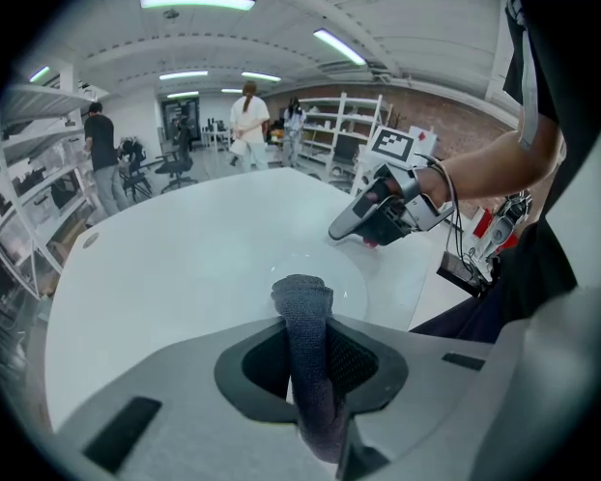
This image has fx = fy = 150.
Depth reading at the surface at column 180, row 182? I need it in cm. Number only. 207
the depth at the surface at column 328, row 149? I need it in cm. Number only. 413
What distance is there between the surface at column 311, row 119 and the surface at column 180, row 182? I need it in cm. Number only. 431
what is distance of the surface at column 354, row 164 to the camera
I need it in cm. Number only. 332
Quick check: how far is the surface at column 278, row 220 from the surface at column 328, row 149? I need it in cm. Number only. 484
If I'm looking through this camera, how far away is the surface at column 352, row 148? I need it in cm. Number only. 324
